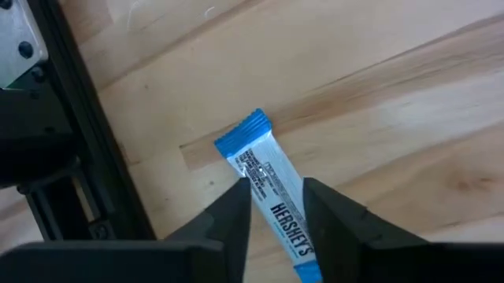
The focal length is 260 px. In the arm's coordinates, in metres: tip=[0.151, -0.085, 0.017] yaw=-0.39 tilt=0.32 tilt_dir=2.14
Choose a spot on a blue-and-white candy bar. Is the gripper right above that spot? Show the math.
Blue-and-white candy bar: pixel (264, 170)
Where the gripper would land: (287, 171)
Error right in the image: about -0.012 m
Error up in the image: about 0.000 m
Image right, in the arm's axes = (cos(yaw), sin(yaw)) = (cos(-0.39), sin(-0.39)) = (0.925, -0.380)
Image up, in the arm's axes = (-sin(yaw), cos(yaw)) = (0.380, 0.925)
Move = error right * image right + error up * image up = -0.012 * (0.925, -0.380) + 0.000 * (0.380, 0.925) = (-0.011, 0.005) m
New position = tip + move = (0.151, -0.085) + (-0.011, 0.005) = (0.140, -0.080) m
Length of the move = sqrt((-0.011)^2 + 0.005^2) = 0.012 m
Lined up (within 0.02 m)? 0.012 < 0.02, so yes
